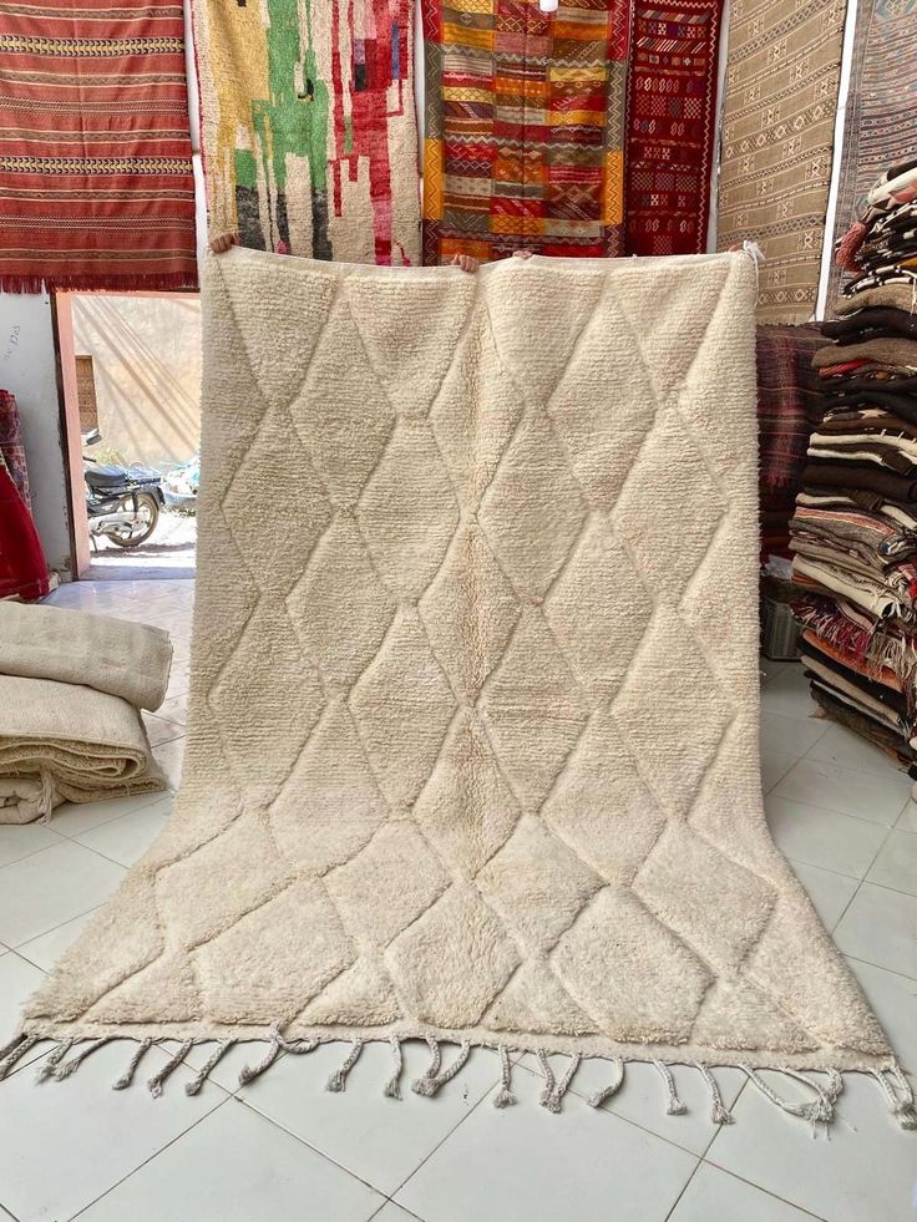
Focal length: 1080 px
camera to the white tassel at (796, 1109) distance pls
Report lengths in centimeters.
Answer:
218.2 cm from the camera.
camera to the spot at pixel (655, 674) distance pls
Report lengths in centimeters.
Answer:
310.4 cm from the camera.
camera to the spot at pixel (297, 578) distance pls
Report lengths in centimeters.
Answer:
311.9 cm from the camera.
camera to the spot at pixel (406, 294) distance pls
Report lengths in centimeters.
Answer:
312.3 cm from the camera.
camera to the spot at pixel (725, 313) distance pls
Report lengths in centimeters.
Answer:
308.5 cm from the camera.
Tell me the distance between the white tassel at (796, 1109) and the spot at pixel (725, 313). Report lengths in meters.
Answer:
roughly 2.062 m
